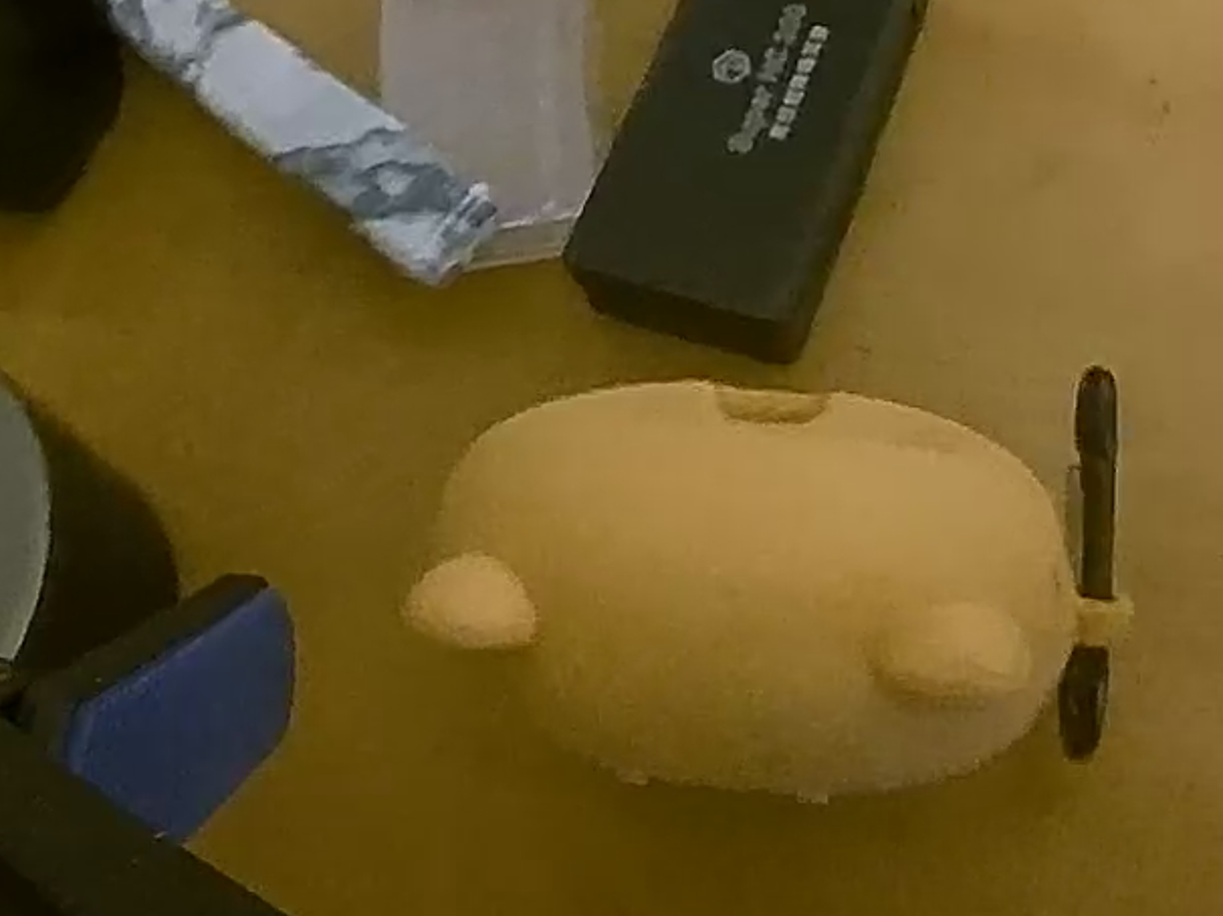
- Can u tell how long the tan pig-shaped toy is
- 6.3 centimeters
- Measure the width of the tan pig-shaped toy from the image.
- 4.2 centimeters
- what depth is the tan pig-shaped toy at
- 13.8 centimeters
